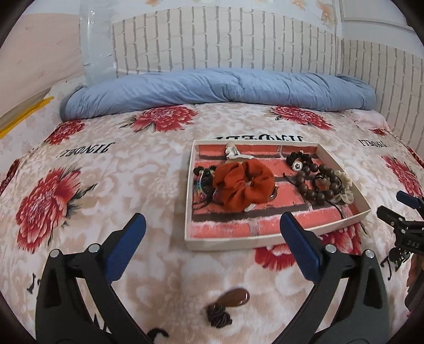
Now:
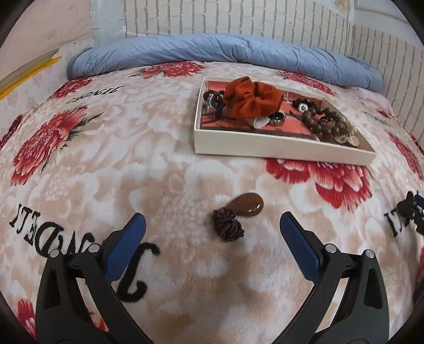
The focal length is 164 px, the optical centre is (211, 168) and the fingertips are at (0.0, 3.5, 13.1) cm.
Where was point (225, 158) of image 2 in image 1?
[217, 253]
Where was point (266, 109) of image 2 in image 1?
[257, 202]
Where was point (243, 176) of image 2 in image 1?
[233, 270]
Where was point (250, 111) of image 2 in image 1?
[241, 203]
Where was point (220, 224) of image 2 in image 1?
[212, 319]
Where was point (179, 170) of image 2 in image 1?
[175, 268]
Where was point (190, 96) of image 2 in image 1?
[181, 166]
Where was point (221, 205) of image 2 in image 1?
[214, 299]
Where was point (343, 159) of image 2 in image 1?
[335, 228]
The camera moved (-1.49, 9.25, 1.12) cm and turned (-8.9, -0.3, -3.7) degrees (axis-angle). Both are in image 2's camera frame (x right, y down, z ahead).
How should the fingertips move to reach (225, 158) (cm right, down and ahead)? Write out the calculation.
In image 1: (217, 253)
Lens distortion: too large to triangulate
Estimated depth ~ 19.8 cm
Right of the camera = (x - centre x) * depth / focal length = (225 - 211) * 19.8 / 164 = 1.7 cm
Down from the camera = (y - centre y) * depth / focal length = (158 - 168) * 19.8 / 164 = -1.2 cm
From the fingertips = (right, down, depth) - fingertips = (1.7, -1.2, 19.8) - (0.0, 3.5, 13.1) = (1.7, -4.7, 6.7) cm
Would the fingertips close on that exact spot? no
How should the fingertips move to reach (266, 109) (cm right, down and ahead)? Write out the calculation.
In image 1: (257, 202)
Lens distortion: too large to triangulate
Estimated depth ~ 19.7 cm
Right of the camera ~ 7.2 cm
Down from the camera ~ -7.7 cm
From the fingertips = (right, down, depth) - fingertips = (7.2, -7.7, 19.7) - (0.0, 3.5, 13.1) = (7.2, -11.2, 6.6) cm
Would the fingertips close on that exact spot? no
